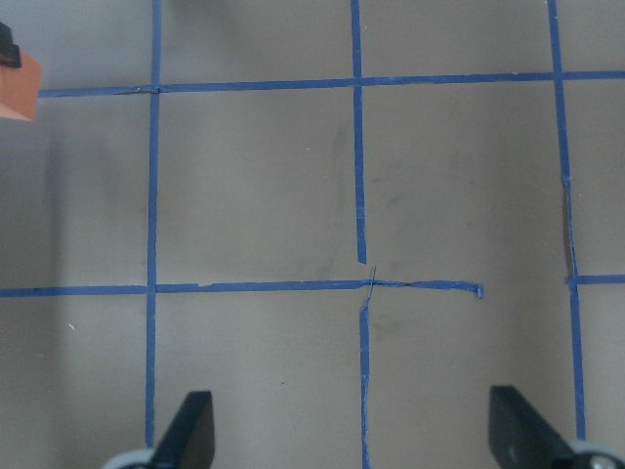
The side offset from the fingertips to the orange block works out to 28.9 centimetres left.
Looking down the gripper's axis, the fingertips are behind the orange block by 27.8 centimetres.
The up/down move of the end effector in its own frame that lines it up with the orange block is 17.3 centimetres up.
